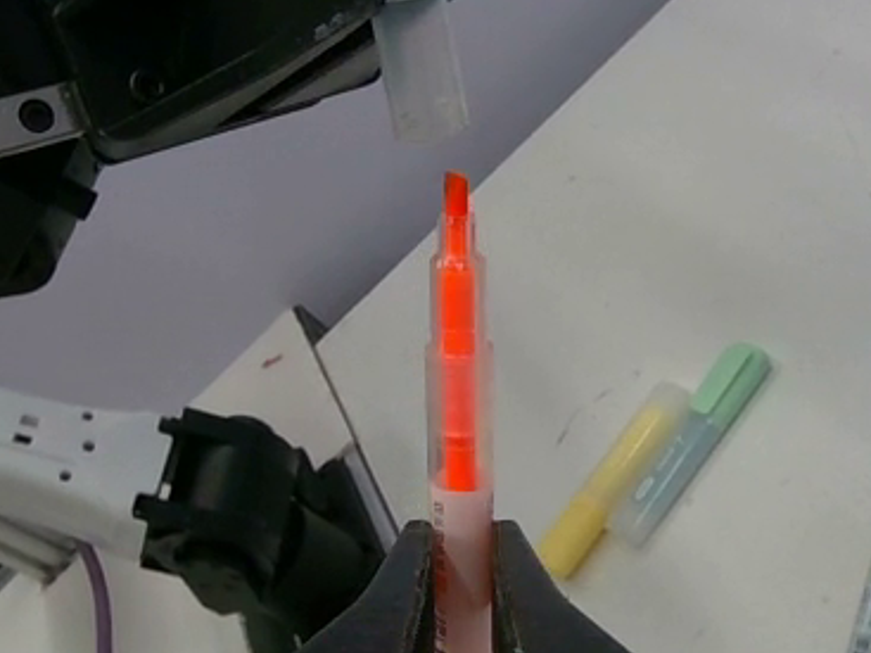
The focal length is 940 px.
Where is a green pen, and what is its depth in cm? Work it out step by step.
Position in the image: (744, 366)
Edges: (620, 535), (756, 349)
Size in the image = sqrt((756 - 620)^2 + (535 - 349)^2) = 230 px
Actual size: about 11.5 cm
Depth = focal length * actual size / size in the image = 940 * 11.5 / 230 = 47.0 cm
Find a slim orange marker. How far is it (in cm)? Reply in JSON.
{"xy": [459, 378], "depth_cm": 13.1}
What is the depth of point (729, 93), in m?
0.59
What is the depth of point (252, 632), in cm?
58.0
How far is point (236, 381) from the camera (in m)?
0.77
